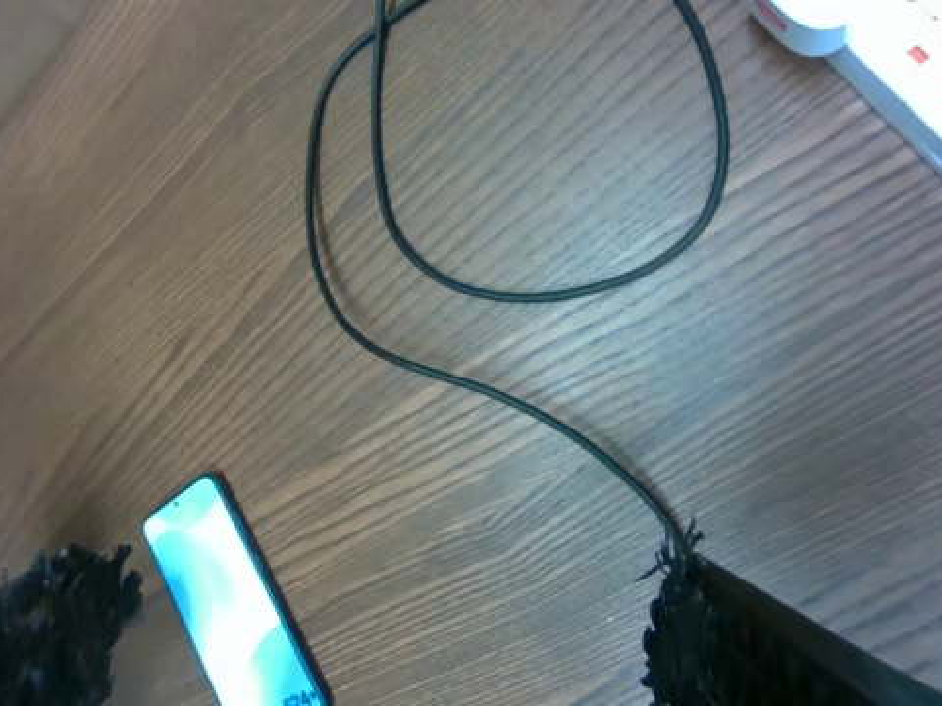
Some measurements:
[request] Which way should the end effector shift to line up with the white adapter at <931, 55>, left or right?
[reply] Right
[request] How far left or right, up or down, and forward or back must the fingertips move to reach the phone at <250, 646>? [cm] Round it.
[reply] 9 centimetres left; 25 centimetres down; 20 centimetres forward
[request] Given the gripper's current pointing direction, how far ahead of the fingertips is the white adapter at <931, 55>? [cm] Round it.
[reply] 19 centimetres
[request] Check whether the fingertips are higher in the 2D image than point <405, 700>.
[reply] Yes
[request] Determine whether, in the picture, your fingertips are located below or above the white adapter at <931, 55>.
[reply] Below
